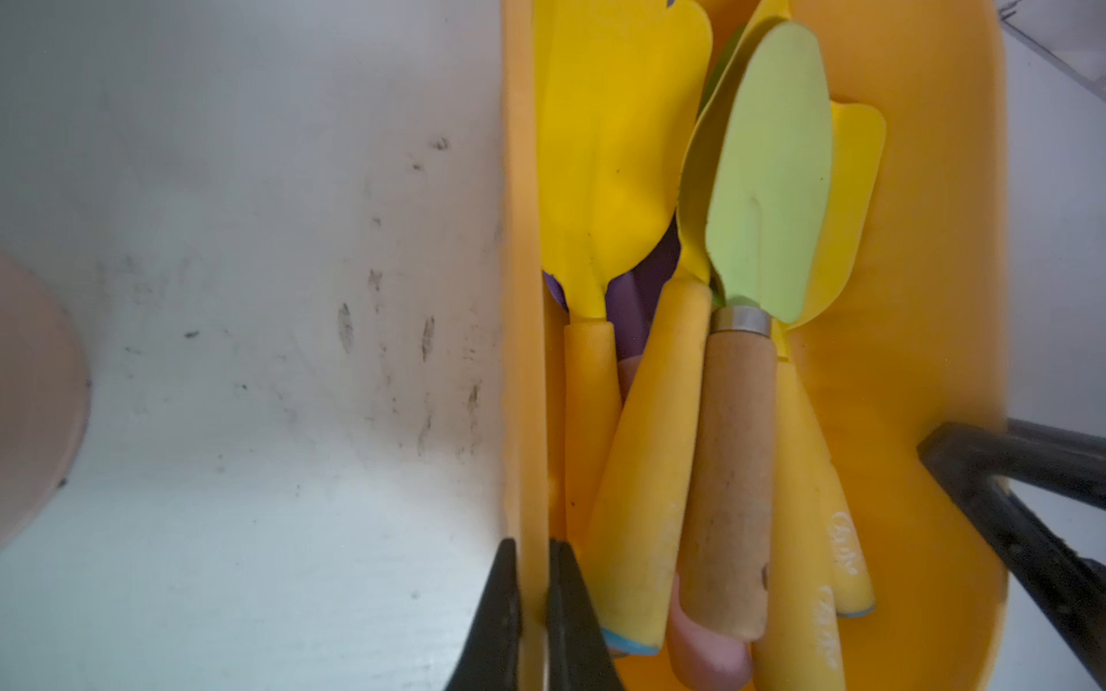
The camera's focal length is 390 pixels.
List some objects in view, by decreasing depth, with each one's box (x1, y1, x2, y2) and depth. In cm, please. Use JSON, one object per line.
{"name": "yellow garden trowel", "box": [773, 104, 886, 617], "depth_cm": 14.6}
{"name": "yellow garden trowel", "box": [534, 0, 711, 552], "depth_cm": 12.3}

